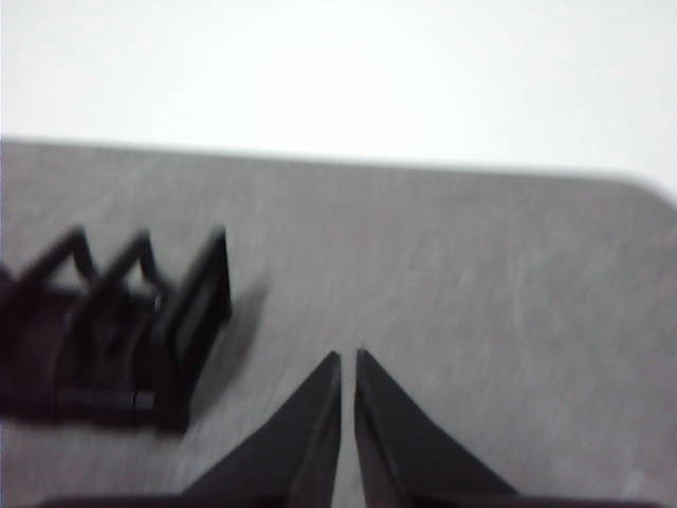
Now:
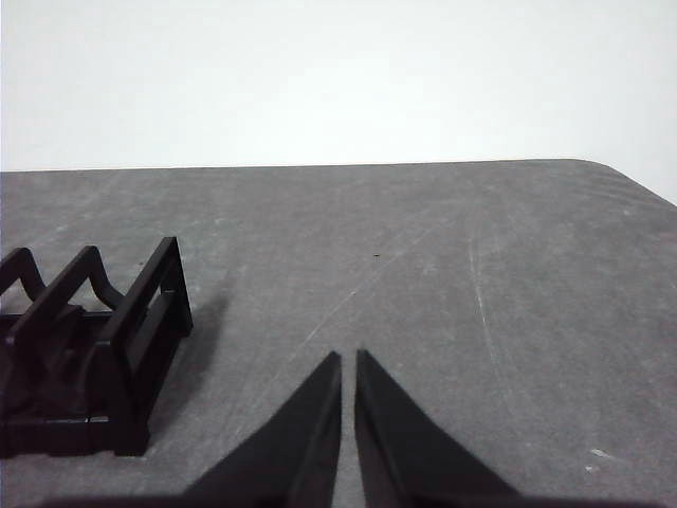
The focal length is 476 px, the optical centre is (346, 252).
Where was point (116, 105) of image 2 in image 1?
[166, 83]
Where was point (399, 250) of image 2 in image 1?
[437, 253]
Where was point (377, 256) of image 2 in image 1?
[414, 258]
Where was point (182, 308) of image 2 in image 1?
[224, 295]
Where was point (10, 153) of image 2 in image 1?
[58, 122]
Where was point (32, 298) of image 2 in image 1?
[85, 276]
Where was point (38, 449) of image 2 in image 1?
[83, 419]
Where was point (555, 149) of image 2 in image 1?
[601, 163]
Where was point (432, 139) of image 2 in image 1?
[475, 142]
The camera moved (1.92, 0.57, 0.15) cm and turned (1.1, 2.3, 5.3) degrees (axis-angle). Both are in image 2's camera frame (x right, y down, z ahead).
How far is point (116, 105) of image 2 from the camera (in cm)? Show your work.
Match in image 1: (166, 83)
Lens distortion: small
With the camera's turn undone = (166, 83) rotated by (-1.1, -2.3, -5.3) degrees = (130, 109)
Shift in x = 130 - 116 = 14 px
Pixels from centre = 130 - 346 = -216 px
Depth = (focal length · move right - pixels from centre · move ahead) / shift = (476 · 1.92 - (-216) · 0.15) / 14 = (913.92 - (-32.4)) / 14 = 946.32 / 14 = 67.6 cm
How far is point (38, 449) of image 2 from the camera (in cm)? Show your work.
Match in image 1: (83, 419)
Lens distortion: small
With the camera's turn undone = (83, 419) rotated by (-1.1, -2.3, -5.3) degrees = (73, 459)
Shift in x = 73 - 38 = 35 px
Pixels from centre = 73 - 346 = -273 px
Depth = (focal length · move right - pixels from centre · move ahead) / shift = (476 · 1.92 - (-273) · 0.15) / 35 = (913.92 - (-40.95)) / 35 = 954.87 / 35 = 27.3 cm
